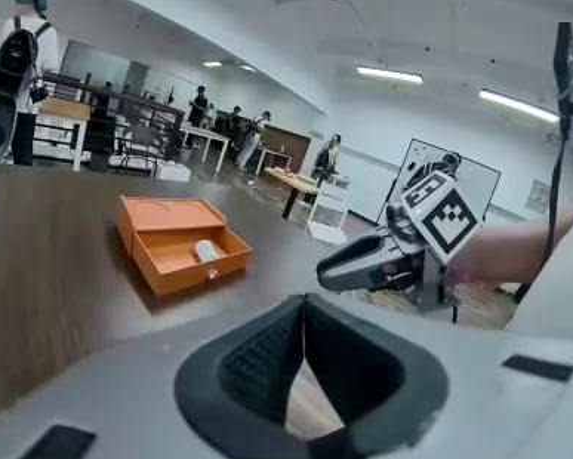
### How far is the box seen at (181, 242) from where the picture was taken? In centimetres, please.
55.6 cm.

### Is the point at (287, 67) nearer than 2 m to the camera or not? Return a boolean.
false

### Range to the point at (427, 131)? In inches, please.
150.5 in or so.

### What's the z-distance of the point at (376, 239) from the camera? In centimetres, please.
28.8 cm from the camera.

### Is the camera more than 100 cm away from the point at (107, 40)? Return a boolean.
true

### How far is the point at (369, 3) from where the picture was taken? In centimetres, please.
That's 203.6 cm.

